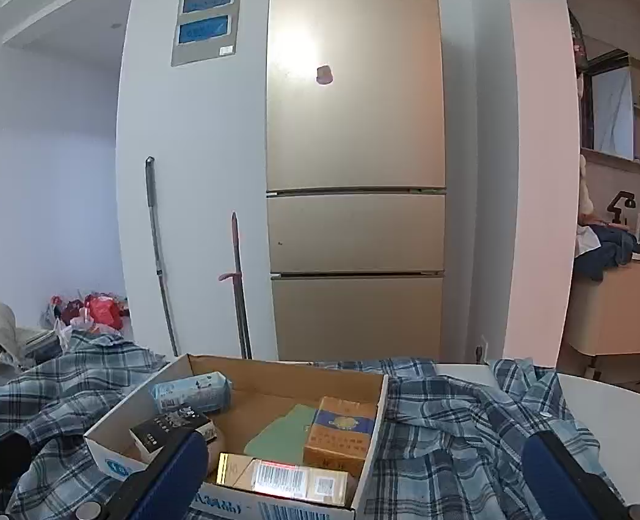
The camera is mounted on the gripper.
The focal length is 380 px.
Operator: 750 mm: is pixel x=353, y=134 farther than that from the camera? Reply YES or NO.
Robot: YES
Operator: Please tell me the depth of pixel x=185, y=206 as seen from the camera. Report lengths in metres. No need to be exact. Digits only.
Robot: 1.67
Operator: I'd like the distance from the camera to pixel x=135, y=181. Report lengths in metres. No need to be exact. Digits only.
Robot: 1.67
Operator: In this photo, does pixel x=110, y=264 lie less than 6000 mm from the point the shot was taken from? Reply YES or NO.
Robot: YES
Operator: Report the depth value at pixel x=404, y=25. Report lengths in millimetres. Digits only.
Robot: 961
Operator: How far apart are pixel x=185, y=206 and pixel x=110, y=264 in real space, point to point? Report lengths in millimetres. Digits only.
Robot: 2051
